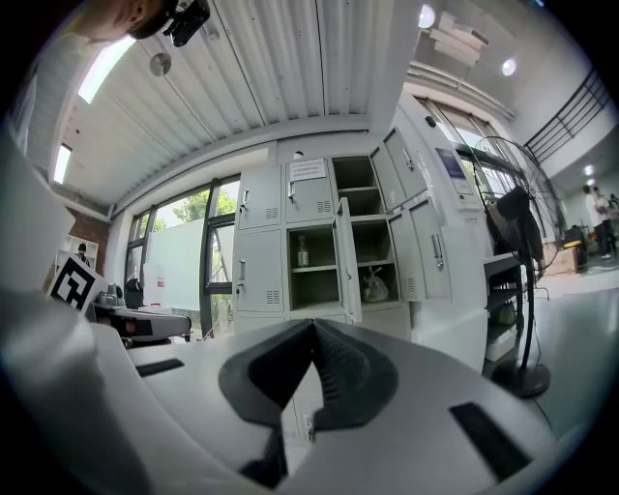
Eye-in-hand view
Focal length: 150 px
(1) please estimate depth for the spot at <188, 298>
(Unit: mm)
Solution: 1544 millimeters
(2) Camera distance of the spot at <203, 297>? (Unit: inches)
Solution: 57 inches
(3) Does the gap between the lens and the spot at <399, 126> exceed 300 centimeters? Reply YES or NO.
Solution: NO
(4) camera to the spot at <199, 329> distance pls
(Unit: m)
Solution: 1.45 meters
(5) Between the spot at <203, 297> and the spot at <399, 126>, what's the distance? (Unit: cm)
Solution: 325 centimeters
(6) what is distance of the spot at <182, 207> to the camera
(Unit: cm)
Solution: 188 centimeters
